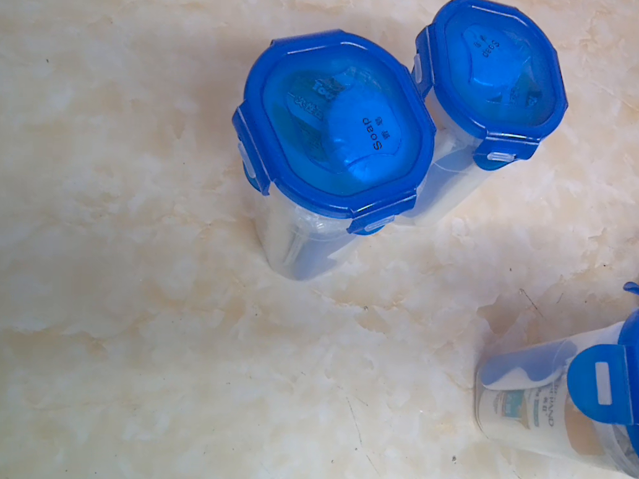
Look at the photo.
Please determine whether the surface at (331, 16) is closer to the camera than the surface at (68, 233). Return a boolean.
False
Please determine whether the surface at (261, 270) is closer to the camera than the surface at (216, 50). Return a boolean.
True
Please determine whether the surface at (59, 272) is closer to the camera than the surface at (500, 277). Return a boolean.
True
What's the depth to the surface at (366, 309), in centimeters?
31.1 cm.
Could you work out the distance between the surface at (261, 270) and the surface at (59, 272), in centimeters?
11.8 cm.
